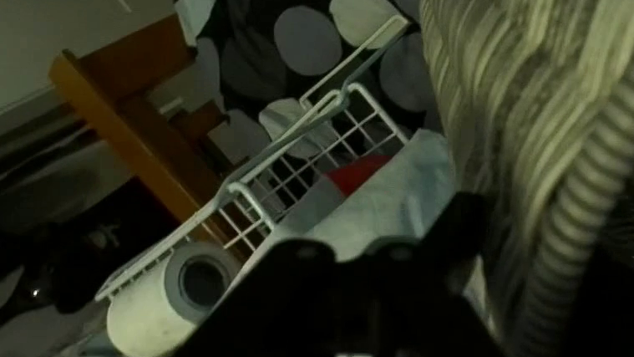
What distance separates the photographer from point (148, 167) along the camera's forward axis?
0.861 meters

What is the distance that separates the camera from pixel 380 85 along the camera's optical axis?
2.398ft

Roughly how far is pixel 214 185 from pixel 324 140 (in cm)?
20.3

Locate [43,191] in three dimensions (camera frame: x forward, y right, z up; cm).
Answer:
(218.4, -92.5, -4.4)

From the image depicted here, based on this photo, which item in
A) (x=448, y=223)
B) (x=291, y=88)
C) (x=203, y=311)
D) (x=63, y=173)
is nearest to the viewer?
(x=448, y=223)

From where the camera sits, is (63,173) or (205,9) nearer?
(205,9)

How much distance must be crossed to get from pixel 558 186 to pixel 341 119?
0.647m

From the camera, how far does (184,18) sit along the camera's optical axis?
973 millimetres

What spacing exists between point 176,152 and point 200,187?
6.1 cm

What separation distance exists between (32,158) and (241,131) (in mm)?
1277

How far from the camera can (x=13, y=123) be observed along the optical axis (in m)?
1.776

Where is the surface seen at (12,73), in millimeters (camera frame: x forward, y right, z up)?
(1719, -809, 281)

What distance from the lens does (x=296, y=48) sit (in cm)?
79.2

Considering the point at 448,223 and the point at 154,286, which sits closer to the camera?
the point at 448,223

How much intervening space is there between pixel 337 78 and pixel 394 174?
1.203 feet

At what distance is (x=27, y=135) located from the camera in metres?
1.916

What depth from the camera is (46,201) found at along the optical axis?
2187 millimetres

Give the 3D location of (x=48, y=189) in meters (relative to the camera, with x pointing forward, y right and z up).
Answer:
(2.198, -0.915, -0.036)

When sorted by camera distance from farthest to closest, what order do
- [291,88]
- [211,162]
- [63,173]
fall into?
[63,173] > [211,162] > [291,88]

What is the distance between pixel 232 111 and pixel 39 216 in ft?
4.995

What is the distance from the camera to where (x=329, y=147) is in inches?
29.77

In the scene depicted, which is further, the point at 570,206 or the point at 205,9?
the point at 205,9

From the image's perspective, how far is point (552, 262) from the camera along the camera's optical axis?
113mm
